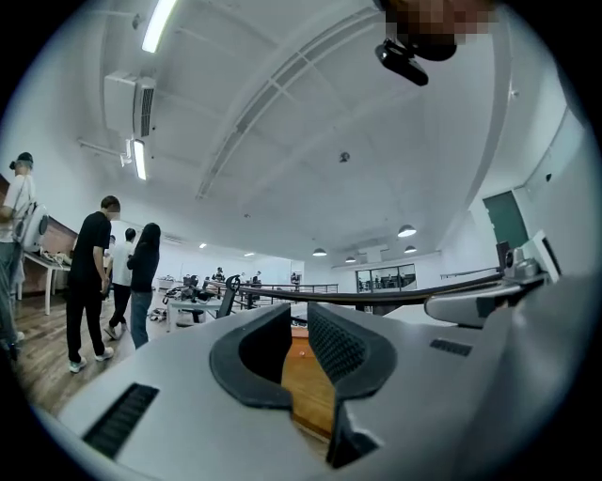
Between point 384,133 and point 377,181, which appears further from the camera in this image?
point 377,181

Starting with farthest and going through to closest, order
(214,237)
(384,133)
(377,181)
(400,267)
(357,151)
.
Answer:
(400,267)
(214,237)
(377,181)
(357,151)
(384,133)

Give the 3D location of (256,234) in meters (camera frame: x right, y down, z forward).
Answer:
(-1.494, -0.110, 4.679)

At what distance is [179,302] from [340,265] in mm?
6093

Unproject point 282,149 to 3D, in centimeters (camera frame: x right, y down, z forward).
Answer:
(-32.5, -163.9, 236.6)

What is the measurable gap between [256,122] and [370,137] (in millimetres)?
1930

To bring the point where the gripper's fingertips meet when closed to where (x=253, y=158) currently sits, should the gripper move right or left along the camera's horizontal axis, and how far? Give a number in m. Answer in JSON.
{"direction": "left", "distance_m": 0.932}

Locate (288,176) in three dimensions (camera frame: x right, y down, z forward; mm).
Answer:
(-267, -1387, 3013)

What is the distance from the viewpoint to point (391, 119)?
5.303 ft

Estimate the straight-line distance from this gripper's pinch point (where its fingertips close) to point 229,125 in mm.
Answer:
2572

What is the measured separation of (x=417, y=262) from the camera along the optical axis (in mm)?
5415

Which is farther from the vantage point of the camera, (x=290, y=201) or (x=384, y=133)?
(x=290, y=201)

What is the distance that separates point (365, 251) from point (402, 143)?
15.370 ft

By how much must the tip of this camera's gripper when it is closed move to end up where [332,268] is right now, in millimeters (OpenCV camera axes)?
(1470, 1351, 6159)

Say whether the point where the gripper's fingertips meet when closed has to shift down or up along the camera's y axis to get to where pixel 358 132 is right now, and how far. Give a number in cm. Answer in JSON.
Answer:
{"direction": "up", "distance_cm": 183.6}

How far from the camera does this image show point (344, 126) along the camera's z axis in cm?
188.0

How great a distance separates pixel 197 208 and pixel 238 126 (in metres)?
2.704

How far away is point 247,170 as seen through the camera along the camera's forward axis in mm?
2788

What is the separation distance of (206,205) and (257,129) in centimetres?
273.1

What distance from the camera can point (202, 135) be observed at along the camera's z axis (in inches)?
70.22

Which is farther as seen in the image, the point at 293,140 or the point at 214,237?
the point at 214,237

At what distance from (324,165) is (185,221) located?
3795 mm

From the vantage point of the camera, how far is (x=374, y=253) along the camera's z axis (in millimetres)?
5741

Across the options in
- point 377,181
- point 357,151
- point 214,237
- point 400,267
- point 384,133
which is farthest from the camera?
point 400,267

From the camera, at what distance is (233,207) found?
4.136 m

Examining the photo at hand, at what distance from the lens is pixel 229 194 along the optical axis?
3.555 m

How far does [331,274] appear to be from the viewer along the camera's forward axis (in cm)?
615.1
